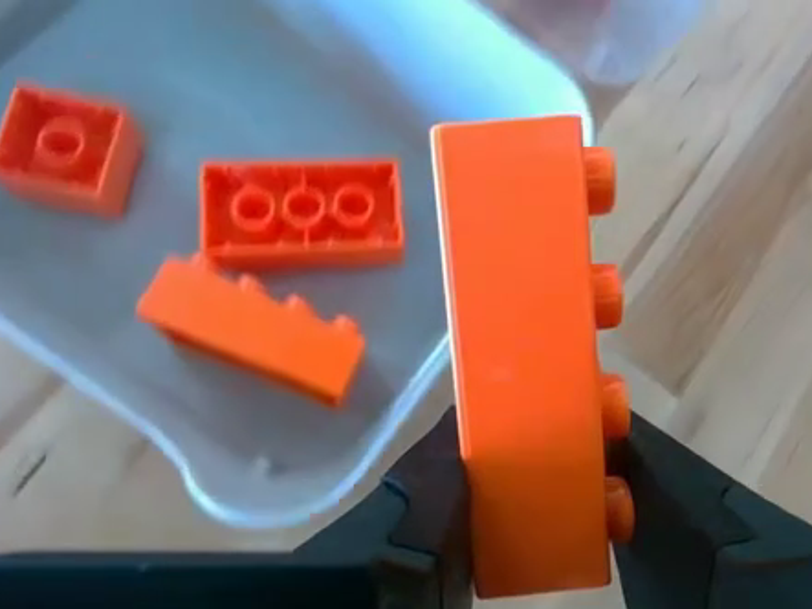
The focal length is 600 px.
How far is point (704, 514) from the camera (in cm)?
7.0
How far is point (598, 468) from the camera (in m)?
0.083
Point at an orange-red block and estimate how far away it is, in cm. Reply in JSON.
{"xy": [525, 349], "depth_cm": 8.3}
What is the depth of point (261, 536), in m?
0.196
